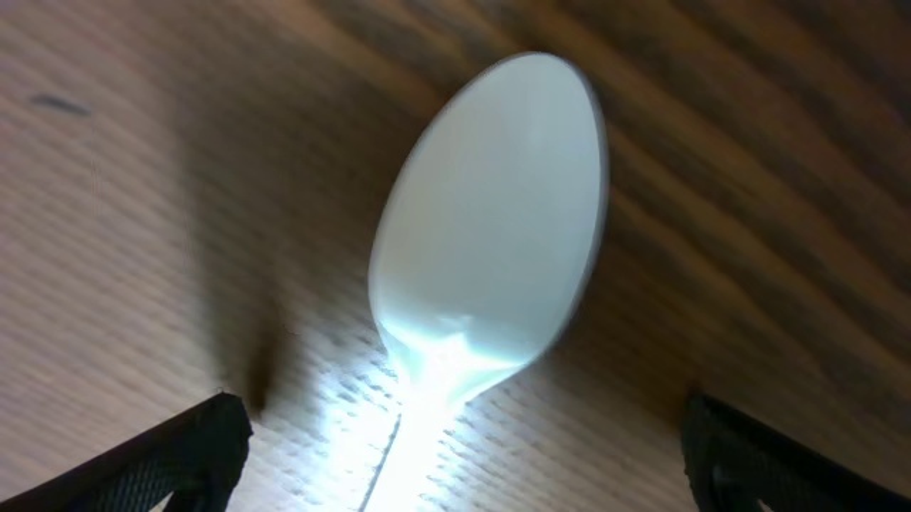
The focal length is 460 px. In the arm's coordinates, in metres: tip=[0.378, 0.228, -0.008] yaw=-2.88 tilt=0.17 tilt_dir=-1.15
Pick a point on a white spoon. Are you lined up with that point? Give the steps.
White spoon: at (488, 235)
Spot straight below the gripper: (454, 404)
Gap right in the picture ≈ 0.006 m
Gap up in the picture ≈ 0.039 m
Picture right, in the arm's axes = (cos(yaw), sin(yaw)) = (cos(-2.88), sin(-2.88)) = (-0.966, -0.259)
Picture up, in the arm's axes = (-sin(yaw), cos(yaw)) = (0.259, -0.966)
Move = gap right * picture right + gap up * picture up = 0.006 * (-0.966, -0.259) + 0.039 * (0.259, -0.966) = (0.004, -0.039) m
Target = tip + move = (0.378, 0.228) + (0.004, -0.039) = (0.382, 0.189) m
Length of the move = sqrt(0.004^2 + (-0.039)^2) = 0.039 m
Lined up (within 0.02 m)? 0.039 >= 0.02, so no
